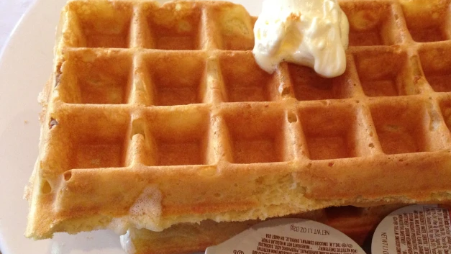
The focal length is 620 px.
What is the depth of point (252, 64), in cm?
24.4
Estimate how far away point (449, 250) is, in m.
0.229
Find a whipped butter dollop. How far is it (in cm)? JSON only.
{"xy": [302, 29], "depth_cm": 23.2}
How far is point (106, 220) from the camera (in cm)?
21.3
